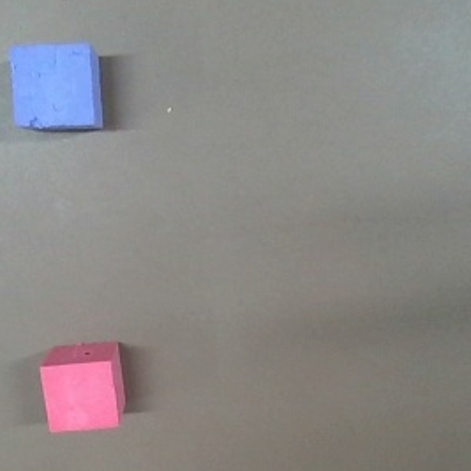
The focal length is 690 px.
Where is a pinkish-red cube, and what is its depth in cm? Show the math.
Pixel: (83, 387)
Edges: (78, 344), (88, 431)
Apparent size = √((88 - 78)² + (431 - 344)²) = 88 px
Actual size ≈ 7.8 cm
Distance from the camera = focal length · actual size / apparent size = 690 · 7.8 / 88 = 61.2 cm
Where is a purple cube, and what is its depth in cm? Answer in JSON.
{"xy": [57, 85], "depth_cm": 51.3}
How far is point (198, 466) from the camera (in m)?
0.652
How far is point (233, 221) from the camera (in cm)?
59.8
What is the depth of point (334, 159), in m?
0.587
